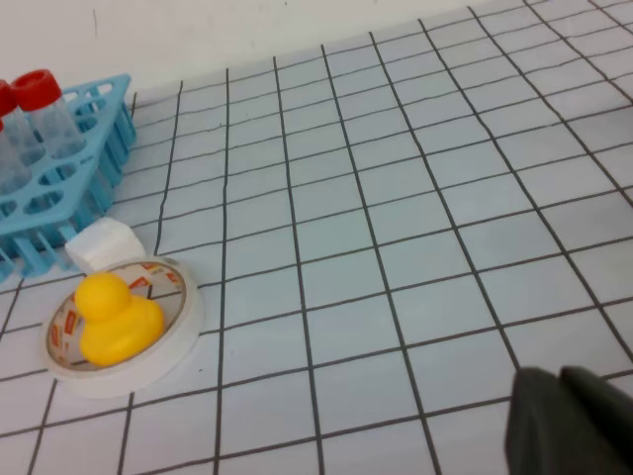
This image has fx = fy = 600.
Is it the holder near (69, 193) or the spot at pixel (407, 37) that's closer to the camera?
holder near (69, 193)
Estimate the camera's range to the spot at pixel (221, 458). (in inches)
11.7
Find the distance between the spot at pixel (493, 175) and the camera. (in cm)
42.6
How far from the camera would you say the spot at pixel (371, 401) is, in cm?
30.7
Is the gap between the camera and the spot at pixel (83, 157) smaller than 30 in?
yep
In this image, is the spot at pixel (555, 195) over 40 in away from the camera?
nope
